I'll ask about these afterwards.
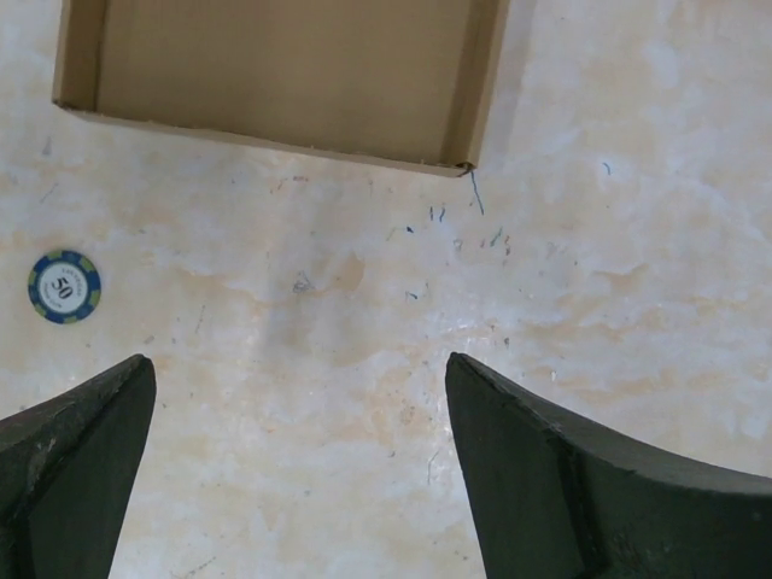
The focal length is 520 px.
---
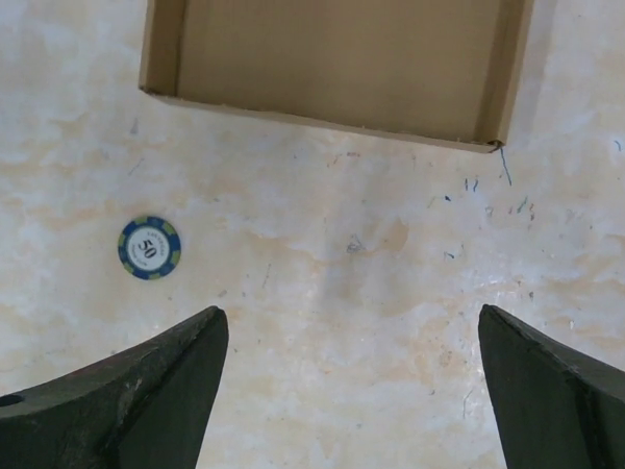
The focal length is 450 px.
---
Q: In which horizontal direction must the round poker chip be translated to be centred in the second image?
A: right
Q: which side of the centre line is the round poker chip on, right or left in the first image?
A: left
